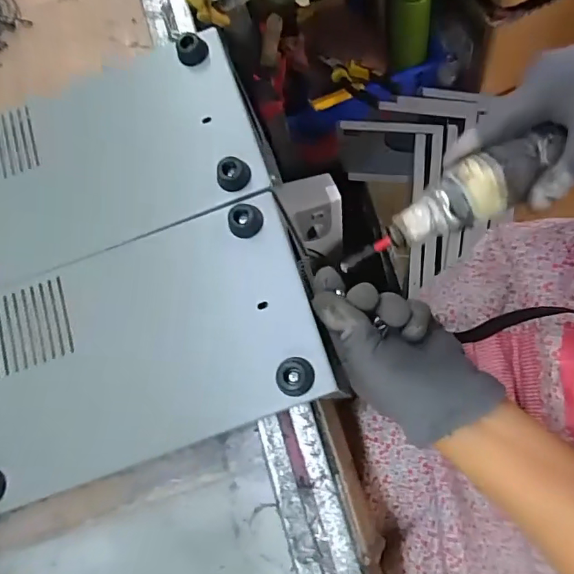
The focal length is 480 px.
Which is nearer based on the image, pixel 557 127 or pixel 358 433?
pixel 557 127

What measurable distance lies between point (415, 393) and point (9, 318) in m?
0.296

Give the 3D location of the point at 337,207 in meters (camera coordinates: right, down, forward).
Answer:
(0.076, -0.110, 0.670)

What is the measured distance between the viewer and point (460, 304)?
1.268 ft

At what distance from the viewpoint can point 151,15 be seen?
0.443m

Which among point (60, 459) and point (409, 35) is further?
point (409, 35)

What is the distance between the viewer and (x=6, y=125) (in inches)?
16.70

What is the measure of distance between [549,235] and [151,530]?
369 mm

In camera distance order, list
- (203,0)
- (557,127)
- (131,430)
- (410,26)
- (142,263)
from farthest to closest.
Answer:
(410,26) > (203,0) > (142,263) > (131,430) > (557,127)

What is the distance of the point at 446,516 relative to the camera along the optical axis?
348 mm

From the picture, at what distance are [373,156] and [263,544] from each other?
0.678 meters

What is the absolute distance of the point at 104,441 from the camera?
33.3cm

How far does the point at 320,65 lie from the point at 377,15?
11.5cm

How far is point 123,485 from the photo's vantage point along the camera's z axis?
340 mm

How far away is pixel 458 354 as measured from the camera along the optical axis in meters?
0.305

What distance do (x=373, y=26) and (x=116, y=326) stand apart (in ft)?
2.139

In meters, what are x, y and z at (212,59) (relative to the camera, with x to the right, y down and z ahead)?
(-0.055, -0.180, 0.397)

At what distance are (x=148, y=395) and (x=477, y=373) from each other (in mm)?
222

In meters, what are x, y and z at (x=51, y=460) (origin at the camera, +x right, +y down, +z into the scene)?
(-0.153, 0.116, 0.337)

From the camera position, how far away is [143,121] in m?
0.417

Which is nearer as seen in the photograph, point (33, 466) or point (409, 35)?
point (33, 466)

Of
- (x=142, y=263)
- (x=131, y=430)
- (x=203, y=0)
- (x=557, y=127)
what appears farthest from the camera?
(x=203, y=0)

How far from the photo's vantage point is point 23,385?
35.9cm
